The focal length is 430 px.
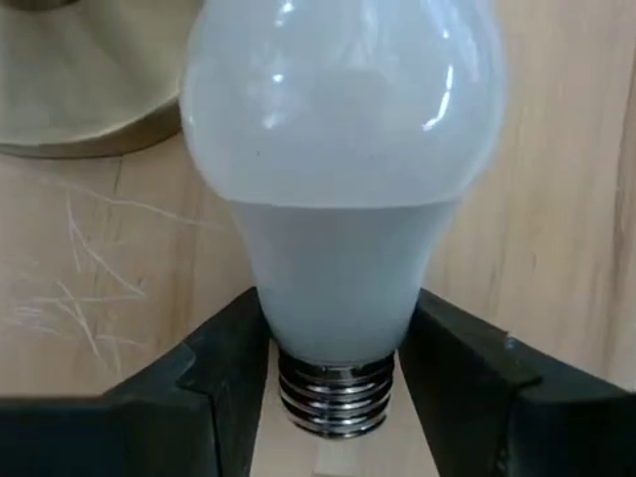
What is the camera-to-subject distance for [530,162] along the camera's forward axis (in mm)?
122

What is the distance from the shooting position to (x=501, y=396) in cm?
6.3

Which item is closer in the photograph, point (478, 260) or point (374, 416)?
point (374, 416)

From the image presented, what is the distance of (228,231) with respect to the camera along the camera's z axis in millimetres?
110

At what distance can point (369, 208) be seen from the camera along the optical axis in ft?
0.218

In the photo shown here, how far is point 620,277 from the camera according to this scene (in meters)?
0.125

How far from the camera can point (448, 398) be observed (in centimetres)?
7.9

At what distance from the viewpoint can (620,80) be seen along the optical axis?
0.414 feet

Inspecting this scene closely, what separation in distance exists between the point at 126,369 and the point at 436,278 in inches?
3.28

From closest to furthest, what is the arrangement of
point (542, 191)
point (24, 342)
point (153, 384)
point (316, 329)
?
point (153, 384) → point (316, 329) → point (24, 342) → point (542, 191)

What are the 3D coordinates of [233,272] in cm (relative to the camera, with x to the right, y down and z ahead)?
(-2.2, 0.9, 11.0)

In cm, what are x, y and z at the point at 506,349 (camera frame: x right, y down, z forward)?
(3.1, 1.8, 7.2)

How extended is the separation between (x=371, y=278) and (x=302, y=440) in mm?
60

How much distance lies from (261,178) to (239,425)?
4.3 cm

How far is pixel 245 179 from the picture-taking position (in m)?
0.067

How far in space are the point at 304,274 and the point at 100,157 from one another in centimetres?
6.7

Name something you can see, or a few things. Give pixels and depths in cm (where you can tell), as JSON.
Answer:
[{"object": "white lightbulb", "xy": [339, 174], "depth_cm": 6.4}, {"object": "brass disc", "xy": [29, 80]}]

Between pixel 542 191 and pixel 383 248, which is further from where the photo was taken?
pixel 542 191
